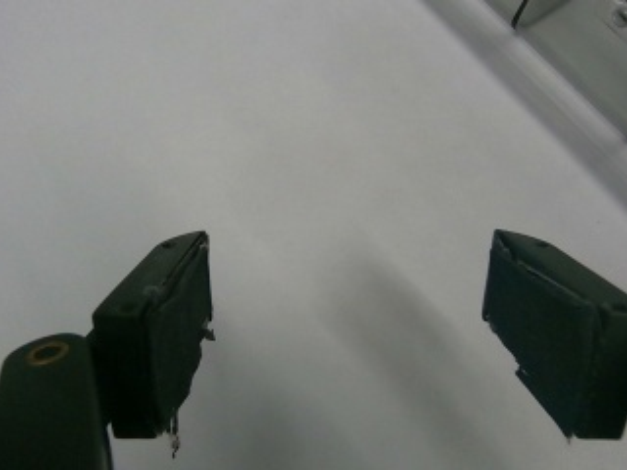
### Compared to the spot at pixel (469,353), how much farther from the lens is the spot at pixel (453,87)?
2.3 cm

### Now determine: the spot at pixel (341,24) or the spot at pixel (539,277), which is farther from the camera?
the spot at pixel (341,24)

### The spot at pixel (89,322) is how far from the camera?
15.2 cm

